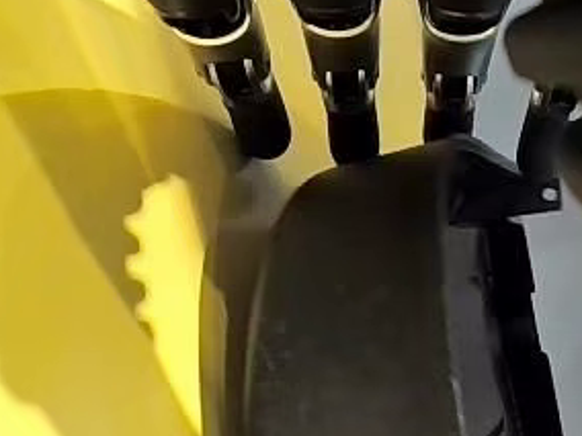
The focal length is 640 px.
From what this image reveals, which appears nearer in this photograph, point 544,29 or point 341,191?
point 544,29

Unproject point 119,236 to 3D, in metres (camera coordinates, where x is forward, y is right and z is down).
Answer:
(0.128, -0.032, 0.004)

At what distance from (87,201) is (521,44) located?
8.8 centimetres

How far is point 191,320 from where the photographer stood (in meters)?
0.134

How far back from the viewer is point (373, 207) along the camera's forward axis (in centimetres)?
13.3

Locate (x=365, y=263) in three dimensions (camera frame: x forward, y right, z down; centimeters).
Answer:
(12.7, 1.5, 0.9)

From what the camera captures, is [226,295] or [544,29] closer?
[544,29]

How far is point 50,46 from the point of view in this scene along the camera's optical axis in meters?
0.132

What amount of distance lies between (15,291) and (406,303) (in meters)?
0.066

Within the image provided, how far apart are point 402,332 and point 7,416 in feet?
0.218

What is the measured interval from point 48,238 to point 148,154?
0.032 meters

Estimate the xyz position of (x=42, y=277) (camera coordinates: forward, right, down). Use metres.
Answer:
(0.113, -0.041, 0.010)

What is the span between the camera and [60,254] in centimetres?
11.7

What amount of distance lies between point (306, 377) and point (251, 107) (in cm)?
6.5

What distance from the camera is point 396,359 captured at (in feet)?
0.383

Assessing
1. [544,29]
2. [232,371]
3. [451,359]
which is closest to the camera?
[544,29]

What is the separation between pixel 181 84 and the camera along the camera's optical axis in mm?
155

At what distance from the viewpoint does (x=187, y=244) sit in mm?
141

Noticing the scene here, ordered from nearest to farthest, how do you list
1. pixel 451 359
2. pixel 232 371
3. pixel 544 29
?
pixel 544 29 → pixel 451 359 → pixel 232 371

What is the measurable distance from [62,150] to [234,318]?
0.157 feet

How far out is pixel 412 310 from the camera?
4.67 inches

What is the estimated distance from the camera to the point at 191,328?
0.437 ft
